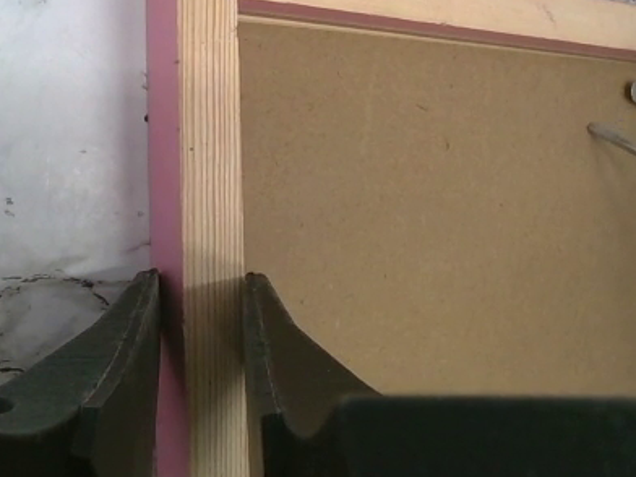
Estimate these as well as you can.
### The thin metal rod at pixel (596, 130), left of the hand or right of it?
It's right for the thin metal rod at pixel (596, 130).

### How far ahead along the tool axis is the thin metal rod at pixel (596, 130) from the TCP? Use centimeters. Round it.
Close to 8 centimeters.

